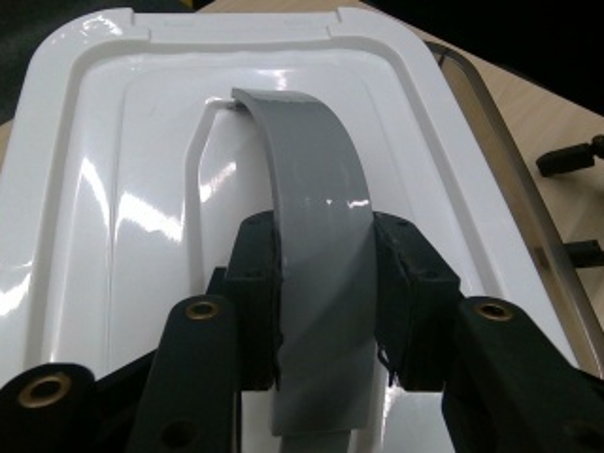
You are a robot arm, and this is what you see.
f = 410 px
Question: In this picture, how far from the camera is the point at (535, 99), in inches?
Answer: ~17.3 inches

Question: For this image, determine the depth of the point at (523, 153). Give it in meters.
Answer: ~0.397 meters

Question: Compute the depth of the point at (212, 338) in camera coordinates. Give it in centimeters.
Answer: ~6.3 centimeters

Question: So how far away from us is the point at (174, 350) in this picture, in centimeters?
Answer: ~6.1 centimeters

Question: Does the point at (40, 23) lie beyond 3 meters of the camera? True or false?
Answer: false

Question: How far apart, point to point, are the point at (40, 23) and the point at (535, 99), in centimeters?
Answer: ~170.1 centimeters

